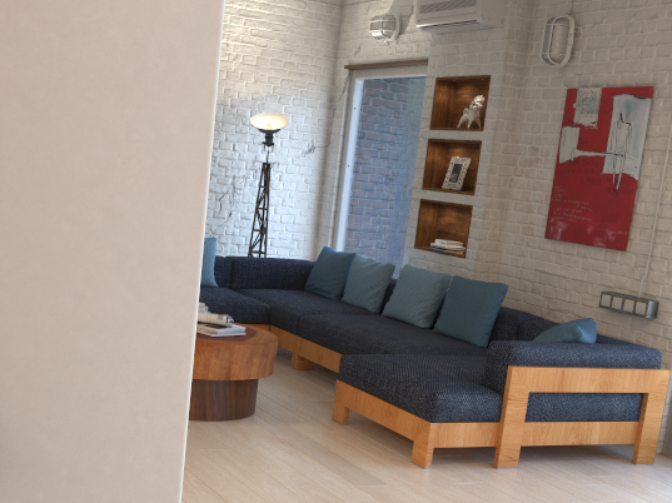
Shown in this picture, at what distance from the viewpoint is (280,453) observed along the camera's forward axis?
535 centimetres

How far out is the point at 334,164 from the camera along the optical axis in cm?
999

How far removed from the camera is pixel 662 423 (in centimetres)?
629

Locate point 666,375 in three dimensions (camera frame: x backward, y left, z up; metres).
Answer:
(-5.99, -1.79, -0.68)

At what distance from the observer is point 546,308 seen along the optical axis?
727cm

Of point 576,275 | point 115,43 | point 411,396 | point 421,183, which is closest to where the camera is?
point 115,43

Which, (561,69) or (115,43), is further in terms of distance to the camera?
(561,69)

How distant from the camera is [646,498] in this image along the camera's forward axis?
17.4ft

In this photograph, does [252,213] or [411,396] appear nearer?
[411,396]

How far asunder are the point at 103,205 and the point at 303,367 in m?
6.22

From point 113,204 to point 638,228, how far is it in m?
5.45

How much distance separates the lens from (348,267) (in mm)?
8607

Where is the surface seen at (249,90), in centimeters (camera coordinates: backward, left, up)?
(-974, 76, 138)

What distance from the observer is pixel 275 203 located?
9976 millimetres

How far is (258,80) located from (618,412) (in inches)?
198

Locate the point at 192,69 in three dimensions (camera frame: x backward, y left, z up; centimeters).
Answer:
(-160, 21, 26)

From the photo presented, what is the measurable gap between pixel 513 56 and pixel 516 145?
0.58 m

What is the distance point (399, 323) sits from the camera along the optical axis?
752 centimetres

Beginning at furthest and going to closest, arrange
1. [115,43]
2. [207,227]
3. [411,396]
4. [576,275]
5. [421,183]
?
[207,227] → [421,183] → [576,275] → [411,396] → [115,43]

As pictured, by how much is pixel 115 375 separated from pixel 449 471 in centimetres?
400

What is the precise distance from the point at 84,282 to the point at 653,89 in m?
5.59

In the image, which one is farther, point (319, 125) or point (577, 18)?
point (319, 125)

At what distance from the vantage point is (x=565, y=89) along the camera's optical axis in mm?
7302
